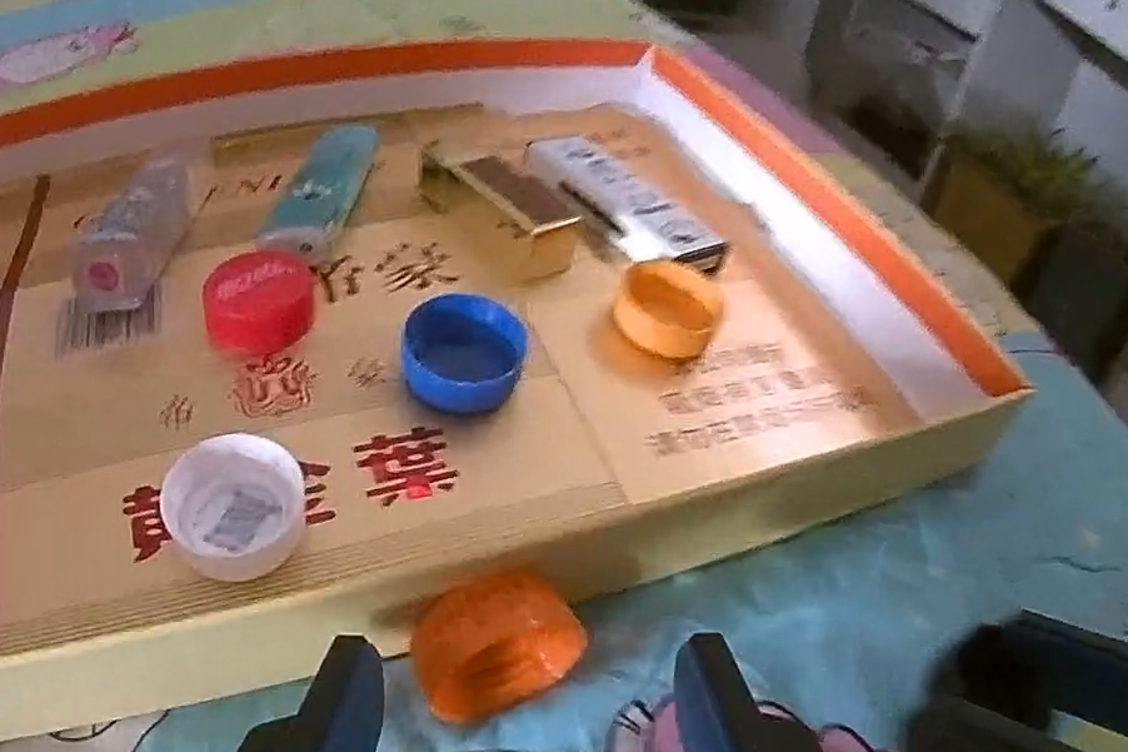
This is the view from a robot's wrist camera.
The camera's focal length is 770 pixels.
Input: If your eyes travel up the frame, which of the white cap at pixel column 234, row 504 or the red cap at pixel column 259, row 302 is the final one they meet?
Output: the red cap
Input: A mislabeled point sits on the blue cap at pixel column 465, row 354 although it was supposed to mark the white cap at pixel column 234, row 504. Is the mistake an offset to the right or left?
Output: right
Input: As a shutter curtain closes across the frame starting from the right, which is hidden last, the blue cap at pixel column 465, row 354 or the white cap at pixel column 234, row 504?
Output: the white cap
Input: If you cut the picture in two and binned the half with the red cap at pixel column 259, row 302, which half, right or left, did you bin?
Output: left
